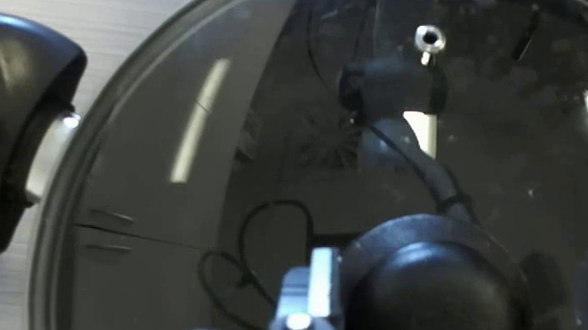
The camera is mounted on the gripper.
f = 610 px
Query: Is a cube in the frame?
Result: No.
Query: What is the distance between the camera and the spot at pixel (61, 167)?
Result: 8 in.
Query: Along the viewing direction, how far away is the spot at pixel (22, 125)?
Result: 9 in.
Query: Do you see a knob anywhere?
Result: Yes.
